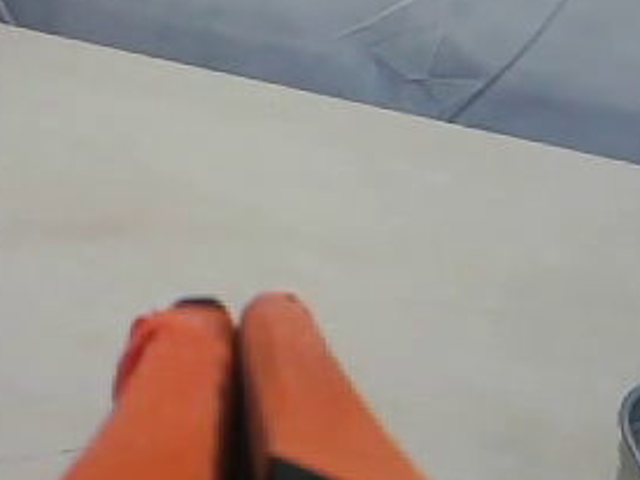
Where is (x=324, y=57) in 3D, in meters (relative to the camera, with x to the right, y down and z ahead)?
(0.004, -0.120, 0.754)

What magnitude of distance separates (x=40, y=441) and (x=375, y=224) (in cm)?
23.6

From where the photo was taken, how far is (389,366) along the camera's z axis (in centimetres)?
49.1

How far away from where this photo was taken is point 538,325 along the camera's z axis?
54.9 centimetres

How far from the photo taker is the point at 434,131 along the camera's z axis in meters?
0.699

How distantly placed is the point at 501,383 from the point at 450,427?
4.3cm

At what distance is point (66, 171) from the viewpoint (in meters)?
0.550

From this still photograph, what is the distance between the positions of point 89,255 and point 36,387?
0.089m

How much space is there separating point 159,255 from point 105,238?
0.082 feet

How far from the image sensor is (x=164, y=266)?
50.6 centimetres

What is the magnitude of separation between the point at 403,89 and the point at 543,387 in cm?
30.6

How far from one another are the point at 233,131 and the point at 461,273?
0.495 ft

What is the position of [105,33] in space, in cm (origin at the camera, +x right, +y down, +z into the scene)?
(-14.1, -13.5, 74.0)

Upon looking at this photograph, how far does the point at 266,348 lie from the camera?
0.104 metres

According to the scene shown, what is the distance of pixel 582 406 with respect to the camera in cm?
50.6

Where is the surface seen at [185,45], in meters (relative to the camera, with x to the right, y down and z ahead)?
(-0.089, -0.128, 0.745)

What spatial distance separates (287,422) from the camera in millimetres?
92

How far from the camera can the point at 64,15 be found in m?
0.739
